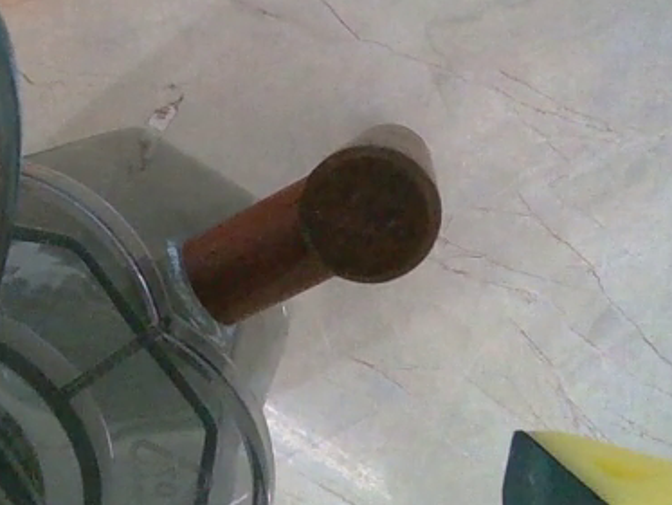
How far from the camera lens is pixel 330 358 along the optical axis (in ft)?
0.657

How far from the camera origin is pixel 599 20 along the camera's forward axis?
0.595ft

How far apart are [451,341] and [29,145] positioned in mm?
127

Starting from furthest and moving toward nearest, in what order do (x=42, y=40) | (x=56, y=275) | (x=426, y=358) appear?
(x=426, y=358) > (x=42, y=40) > (x=56, y=275)

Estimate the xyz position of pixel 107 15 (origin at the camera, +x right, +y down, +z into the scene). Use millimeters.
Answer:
(-60, -63, 178)

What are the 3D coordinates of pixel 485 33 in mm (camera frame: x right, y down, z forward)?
(37, -55, 181)

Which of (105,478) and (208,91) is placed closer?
(105,478)

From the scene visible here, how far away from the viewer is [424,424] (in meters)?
0.205

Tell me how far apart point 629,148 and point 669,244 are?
0.089 feet

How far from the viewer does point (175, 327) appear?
0.324 feet

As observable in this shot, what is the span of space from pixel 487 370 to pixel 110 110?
0.124 m

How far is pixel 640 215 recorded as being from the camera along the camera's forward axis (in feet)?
0.633

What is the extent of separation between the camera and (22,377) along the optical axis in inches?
3.69

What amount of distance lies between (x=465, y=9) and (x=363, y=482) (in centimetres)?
13.2

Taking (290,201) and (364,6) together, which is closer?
(290,201)

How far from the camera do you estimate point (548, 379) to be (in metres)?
0.203

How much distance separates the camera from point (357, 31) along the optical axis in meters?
0.180

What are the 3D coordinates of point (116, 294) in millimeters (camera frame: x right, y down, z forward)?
(-30, 6, 95)

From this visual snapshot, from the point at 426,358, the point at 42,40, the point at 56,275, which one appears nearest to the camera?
the point at 56,275

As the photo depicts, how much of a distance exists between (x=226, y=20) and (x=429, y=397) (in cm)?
11.6

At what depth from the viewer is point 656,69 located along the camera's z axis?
185mm

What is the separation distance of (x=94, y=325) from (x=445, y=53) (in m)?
0.123

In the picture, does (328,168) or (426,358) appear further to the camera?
(426,358)
